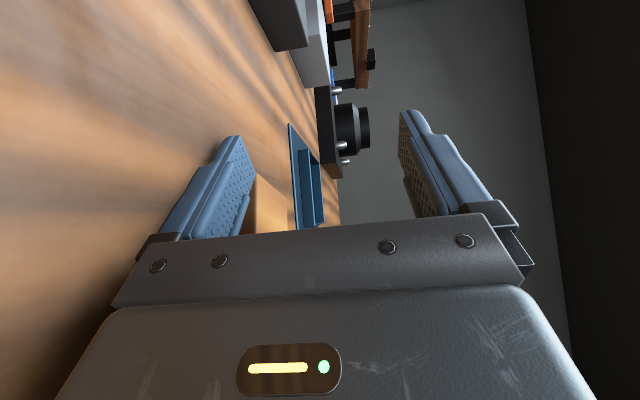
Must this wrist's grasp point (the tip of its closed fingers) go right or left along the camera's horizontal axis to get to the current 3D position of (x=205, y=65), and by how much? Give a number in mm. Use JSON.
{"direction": "left", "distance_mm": 64}

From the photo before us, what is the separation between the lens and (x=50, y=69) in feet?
0.22

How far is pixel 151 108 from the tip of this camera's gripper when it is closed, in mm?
84

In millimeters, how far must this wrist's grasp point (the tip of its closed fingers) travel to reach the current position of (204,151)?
64

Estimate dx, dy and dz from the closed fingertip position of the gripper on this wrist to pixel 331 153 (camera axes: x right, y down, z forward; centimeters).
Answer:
(2.7, -7.7, 44.9)

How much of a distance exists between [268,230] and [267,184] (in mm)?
33

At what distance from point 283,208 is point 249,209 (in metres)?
0.06

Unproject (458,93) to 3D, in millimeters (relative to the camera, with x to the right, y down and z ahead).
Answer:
(1380, -1061, 2535)

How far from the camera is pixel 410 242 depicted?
62 mm

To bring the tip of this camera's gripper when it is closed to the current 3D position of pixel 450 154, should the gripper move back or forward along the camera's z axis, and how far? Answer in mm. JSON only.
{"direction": "back", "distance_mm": 50}

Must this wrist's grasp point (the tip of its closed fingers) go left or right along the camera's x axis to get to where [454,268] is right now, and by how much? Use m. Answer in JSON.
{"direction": "right", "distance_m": 0.029}

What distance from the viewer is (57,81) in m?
0.07

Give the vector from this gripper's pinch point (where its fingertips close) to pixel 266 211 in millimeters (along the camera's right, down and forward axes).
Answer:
(-37, 40, 25)

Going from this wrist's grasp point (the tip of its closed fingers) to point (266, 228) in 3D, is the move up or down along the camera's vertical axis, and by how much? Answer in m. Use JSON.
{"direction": "down", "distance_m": 0.052}

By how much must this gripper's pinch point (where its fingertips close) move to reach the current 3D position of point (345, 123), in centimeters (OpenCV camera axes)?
(6.7, -17.0, 52.3)

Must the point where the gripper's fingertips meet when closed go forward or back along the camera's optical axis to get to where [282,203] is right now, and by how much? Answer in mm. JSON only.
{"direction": "forward", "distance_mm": 65}

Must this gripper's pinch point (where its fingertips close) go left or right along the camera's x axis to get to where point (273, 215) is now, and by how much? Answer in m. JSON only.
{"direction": "left", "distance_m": 0.035}

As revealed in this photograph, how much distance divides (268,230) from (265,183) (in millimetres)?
33

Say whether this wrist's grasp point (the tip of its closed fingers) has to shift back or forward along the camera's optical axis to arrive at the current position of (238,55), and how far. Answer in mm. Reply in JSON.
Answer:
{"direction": "forward", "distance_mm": 37}

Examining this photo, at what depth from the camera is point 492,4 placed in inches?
99.31
